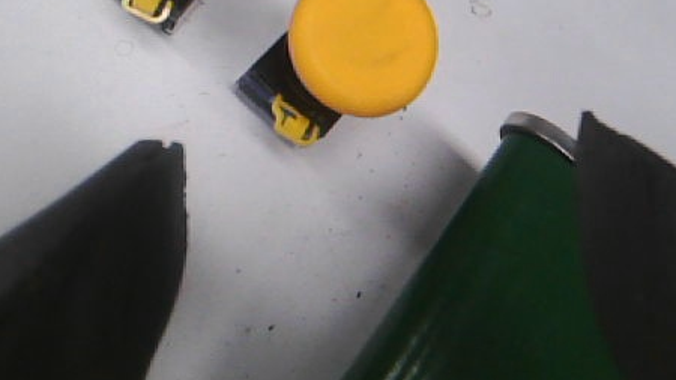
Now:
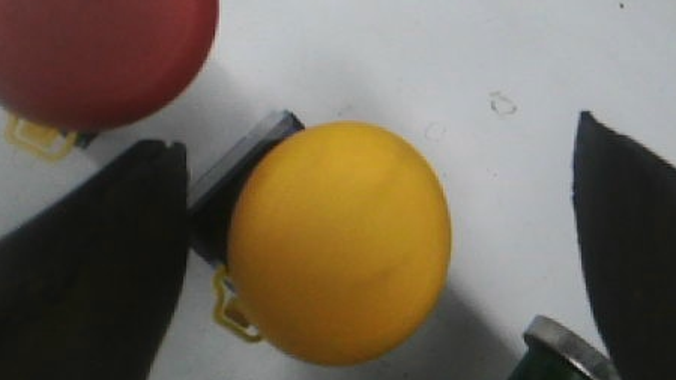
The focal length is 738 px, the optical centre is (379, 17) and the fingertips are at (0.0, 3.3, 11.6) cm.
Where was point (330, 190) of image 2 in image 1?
[350, 2]
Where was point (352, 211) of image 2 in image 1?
[365, 15]
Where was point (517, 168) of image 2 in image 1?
[496, 58]
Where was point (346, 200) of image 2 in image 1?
[361, 9]
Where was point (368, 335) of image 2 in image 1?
[378, 95]
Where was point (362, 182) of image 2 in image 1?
out of view
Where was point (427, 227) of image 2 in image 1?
[419, 31]
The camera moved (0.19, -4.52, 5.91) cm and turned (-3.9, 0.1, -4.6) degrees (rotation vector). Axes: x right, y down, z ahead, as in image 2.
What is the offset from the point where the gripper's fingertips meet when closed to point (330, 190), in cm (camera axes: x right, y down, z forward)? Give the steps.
In image 1: (350, 2)
Lens distortion: small
Without the rotation = (350, 2) rotated by (3.9, -0.1, 4.6) degrees = (352, -51)
Shift in y = -51 − 190 = -241 px
Pixels from centre = -51 − 17 = -68 px
Depth = (focal length × move down − pixels from centre × move ahead) ÷ shift = (738 × (-4.52) − (-68) × 5.91) ÷ (-241) = (-3335.76 − (-401.88)) ÷ (-241) = -2933.88 ÷ (-241) = 12.2 cm
Right of the camera = (x − centre x) × depth ÷ focal length = (330 − 379) × 12.2 ÷ 738 = -0.8 cm
Down from the camera = (y − centre y) × depth ÷ focal length = (190 − 17) × 12.2 ÷ 738 = 2.9 cm
From the fingertips = (right, down, depth) − fingertips = (-0.8, 2.9, 12.2) − (0.0, 3.3, 11.6) = (-0.8, -0.4, 0.6) cm
Between the fingers? maybe
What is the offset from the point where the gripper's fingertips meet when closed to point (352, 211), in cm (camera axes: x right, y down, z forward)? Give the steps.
In image 1: (365, 15)
Lens distortion: small
Without the rotation = (365, 15) rotated by (3.9, -0.1, 4.6) degrees = (366, -36)
Shift in y = -36 − 211 = -247 px
Pixels from centre = -36 − 17 = -53 px
Depth = (focal length × move down − pixels from centre × move ahead) ÷ shift = (738 × (-4.52) − (-53) × 5.91) ÷ (-247) = (-3335.76 − (-313.23)) ÷ (-247) = -3022.53 ÷ (-247) = 12.2 cm
Right of the camera = (x − centre x) × depth ÷ focal length = (352 − 379) × 12.2 ÷ 738 = -0.4 cm
Down from the camera = (y − centre y) × depth ÷ focal length = (211 − 17) × 12.2 ÷ 738 = 3.2 cm
From the fingertips = (right, down, depth) − fingertips = (-0.4, 3.2, 12.2) − (0.0, 3.3, 11.6) = (-0.4, -0.1, 0.6) cm
Between the fingers? maybe
